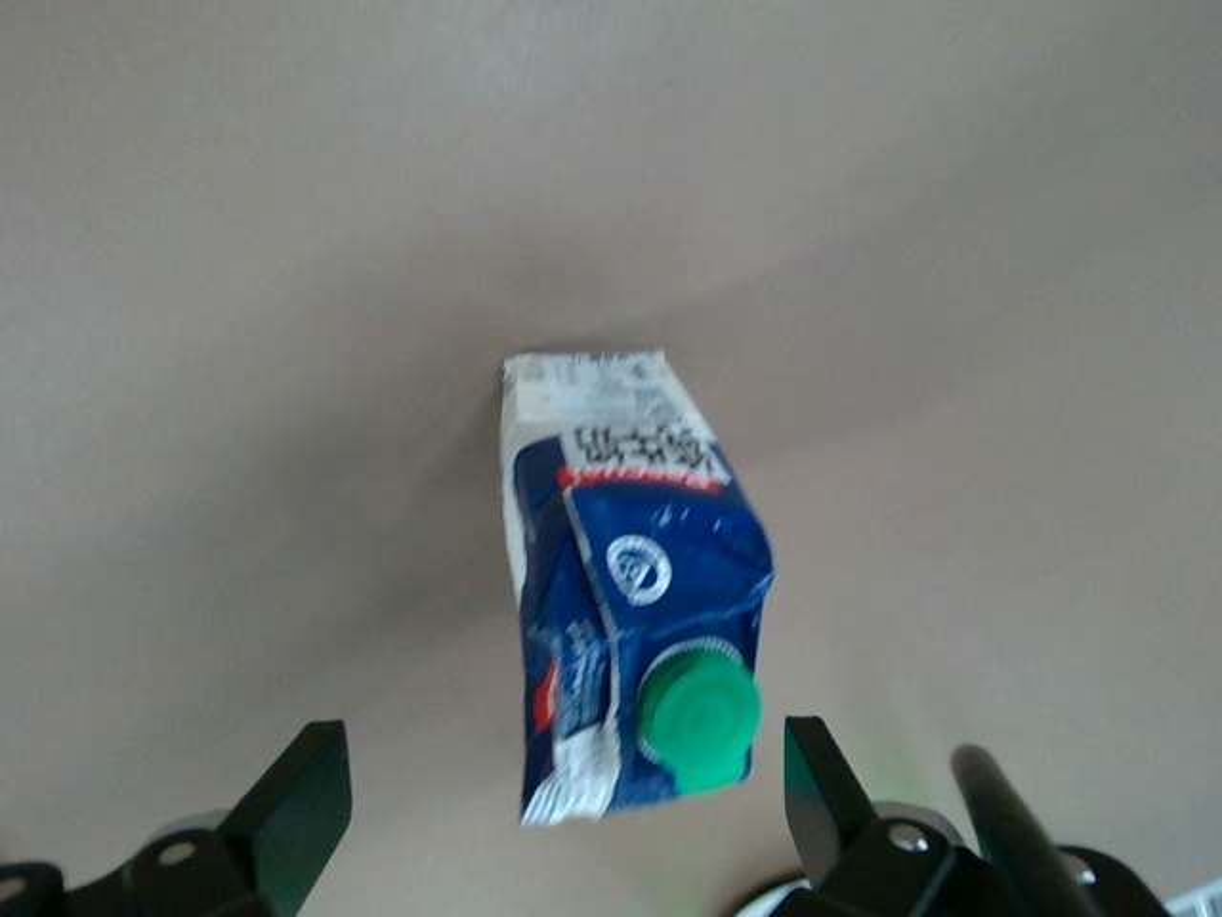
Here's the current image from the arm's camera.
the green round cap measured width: 3.2 centimetres
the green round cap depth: 18.3 centimetres
